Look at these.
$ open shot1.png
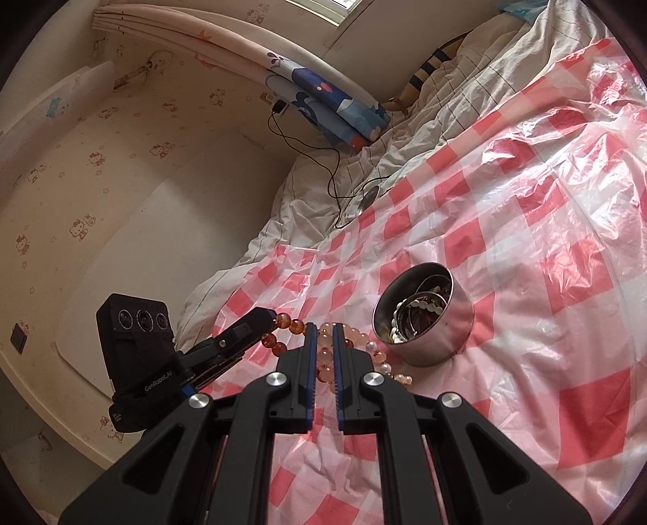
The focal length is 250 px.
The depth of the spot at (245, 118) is 1065 mm.
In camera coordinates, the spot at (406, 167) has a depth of 525 mm.
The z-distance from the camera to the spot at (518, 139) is 226 mm.
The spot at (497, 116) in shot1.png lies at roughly 256 mm from the camera.
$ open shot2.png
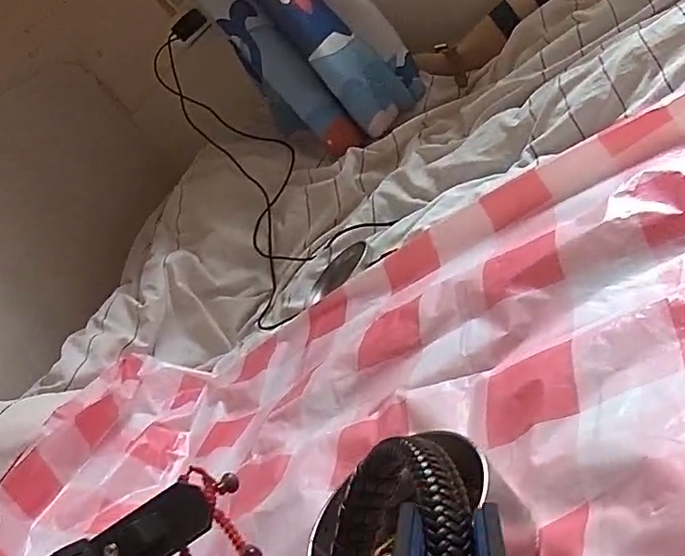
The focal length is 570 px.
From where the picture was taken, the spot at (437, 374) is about 355 mm away.
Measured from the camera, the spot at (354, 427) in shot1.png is 68 mm away.
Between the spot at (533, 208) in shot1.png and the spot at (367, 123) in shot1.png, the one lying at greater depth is the spot at (367, 123) in shot1.png.
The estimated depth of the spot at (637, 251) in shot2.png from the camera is 310 mm.
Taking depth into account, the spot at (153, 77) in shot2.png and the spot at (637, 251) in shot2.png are 1146 mm apart.
